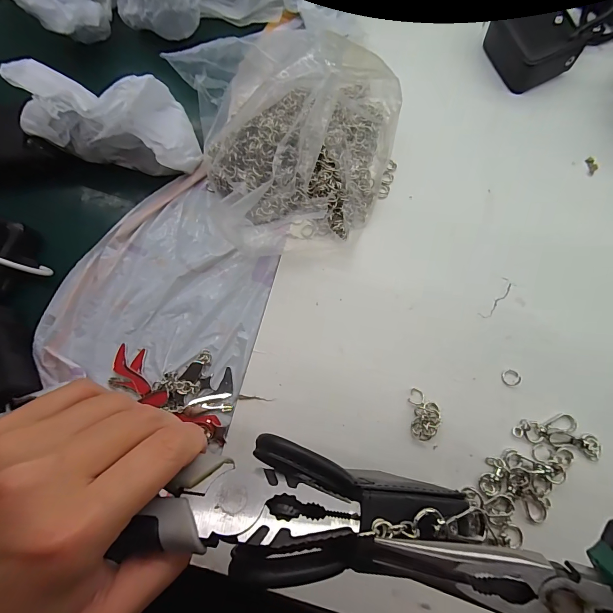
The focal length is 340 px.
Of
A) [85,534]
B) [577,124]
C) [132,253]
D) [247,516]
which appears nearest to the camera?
[85,534]

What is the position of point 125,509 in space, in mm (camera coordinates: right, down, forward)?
(-65, 74, 123)

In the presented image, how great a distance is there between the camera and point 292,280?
296 millimetres

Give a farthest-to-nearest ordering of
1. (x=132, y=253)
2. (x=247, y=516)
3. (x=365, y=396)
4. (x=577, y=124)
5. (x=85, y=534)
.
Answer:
(x=577, y=124) > (x=132, y=253) > (x=365, y=396) > (x=247, y=516) > (x=85, y=534)

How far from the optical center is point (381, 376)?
27.3cm

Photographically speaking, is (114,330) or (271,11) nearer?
(114,330)

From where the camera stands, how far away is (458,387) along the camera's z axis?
27.1cm

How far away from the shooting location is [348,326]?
0.925 feet

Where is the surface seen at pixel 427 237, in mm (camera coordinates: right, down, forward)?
(108, -62, 303)

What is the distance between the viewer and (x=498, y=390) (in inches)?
10.47

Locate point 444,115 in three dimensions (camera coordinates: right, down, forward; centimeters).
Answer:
(13.9, -19.3, 34.3)

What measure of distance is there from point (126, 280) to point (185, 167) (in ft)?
0.370

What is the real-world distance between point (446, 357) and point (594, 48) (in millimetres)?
367

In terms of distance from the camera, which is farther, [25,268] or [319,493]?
[25,268]

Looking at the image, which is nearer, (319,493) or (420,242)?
(319,493)

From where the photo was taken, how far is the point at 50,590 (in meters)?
0.107

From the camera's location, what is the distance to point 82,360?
280 mm

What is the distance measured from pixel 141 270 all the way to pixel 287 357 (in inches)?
5.93

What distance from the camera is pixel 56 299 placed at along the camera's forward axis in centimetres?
28.8

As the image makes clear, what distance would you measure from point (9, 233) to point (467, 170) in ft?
1.356

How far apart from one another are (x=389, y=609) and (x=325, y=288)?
0.762 ft

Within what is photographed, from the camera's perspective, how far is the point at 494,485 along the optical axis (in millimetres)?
247
